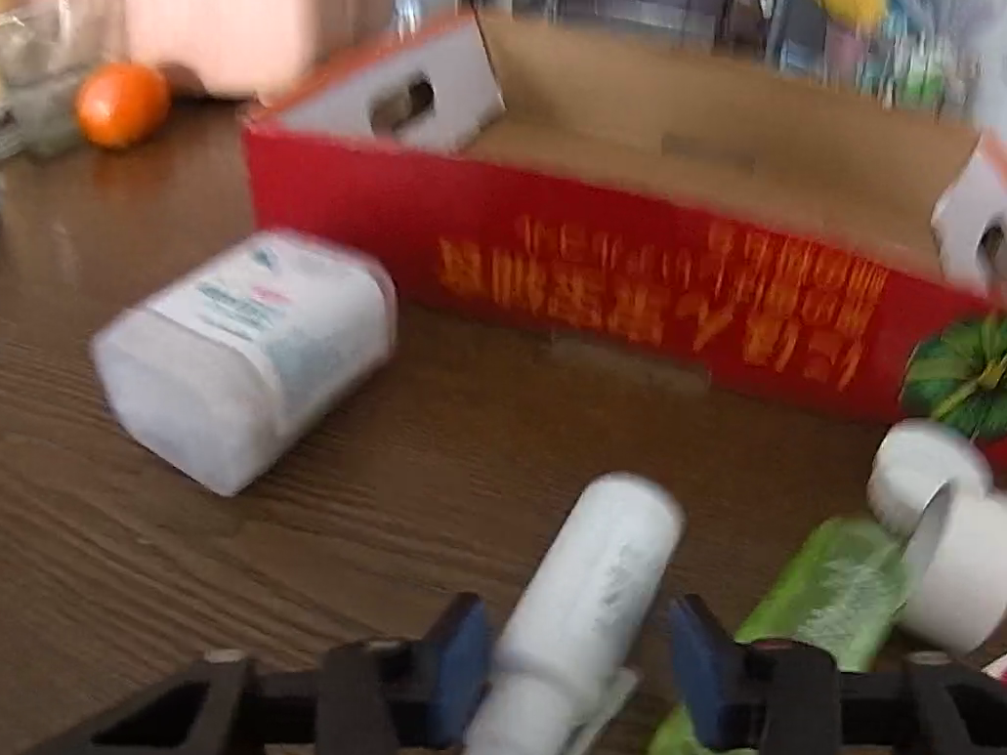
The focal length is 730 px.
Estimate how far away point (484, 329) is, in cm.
26.9
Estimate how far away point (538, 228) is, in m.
0.233
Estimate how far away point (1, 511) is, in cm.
18.1
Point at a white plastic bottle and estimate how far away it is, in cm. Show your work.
Pixel: (570, 631)
Edges: (508, 624), (611, 676)
Apparent size = √((611 - 508)² + (676 - 624)²) = 115 px
Actual size ≈ 2.3 cm
Distance from the camera = focal length × actual size / apparent size = 730 × 2.3 / 115 = 14.6 cm
